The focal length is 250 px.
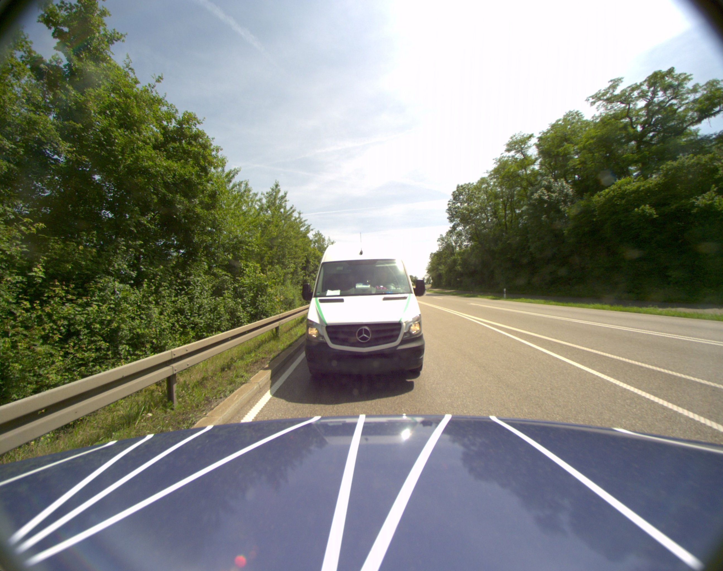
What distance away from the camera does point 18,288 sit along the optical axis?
12.4 feet

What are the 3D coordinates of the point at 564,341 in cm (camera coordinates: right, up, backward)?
(596, -156, -749)

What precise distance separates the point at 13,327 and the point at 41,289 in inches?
24.6

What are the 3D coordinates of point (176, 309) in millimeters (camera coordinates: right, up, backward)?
(-4633, -533, -6305)

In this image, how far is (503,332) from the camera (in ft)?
29.5

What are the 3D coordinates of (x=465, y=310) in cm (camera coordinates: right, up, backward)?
(698, -149, -1718)

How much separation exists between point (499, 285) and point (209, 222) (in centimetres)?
4164

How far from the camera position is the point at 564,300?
79.7ft

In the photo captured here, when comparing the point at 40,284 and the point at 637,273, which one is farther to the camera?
the point at 637,273

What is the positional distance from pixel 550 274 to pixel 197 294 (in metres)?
33.0

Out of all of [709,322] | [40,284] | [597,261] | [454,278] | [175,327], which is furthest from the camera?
[454,278]

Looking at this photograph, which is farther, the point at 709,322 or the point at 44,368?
the point at 709,322

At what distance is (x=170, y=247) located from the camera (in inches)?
294

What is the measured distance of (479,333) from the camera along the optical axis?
9.00 meters

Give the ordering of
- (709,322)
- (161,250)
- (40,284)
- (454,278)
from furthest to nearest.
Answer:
(454,278) > (709,322) > (161,250) > (40,284)

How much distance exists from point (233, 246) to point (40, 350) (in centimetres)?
770

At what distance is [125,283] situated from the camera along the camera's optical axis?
5.40 m

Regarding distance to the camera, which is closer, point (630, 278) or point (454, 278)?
point (630, 278)

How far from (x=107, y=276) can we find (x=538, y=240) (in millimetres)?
31345

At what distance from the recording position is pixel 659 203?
16927mm

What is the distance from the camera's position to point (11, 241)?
2682mm

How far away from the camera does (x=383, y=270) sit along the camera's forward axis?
5036 mm

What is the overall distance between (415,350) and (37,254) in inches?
232
